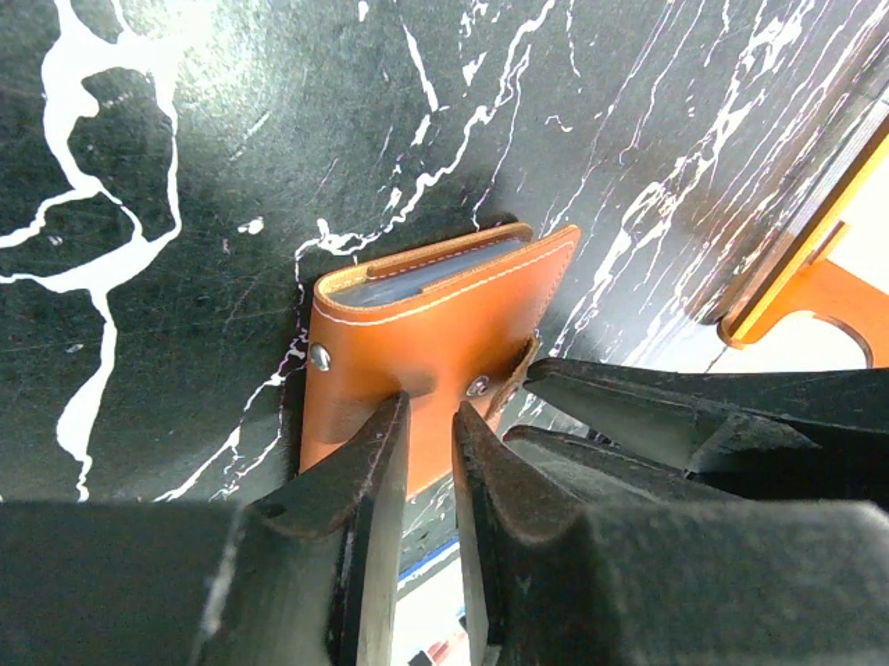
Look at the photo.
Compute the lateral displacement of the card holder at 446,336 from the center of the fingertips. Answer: Right: 0.5 centimetres
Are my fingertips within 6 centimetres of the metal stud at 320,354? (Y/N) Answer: Y
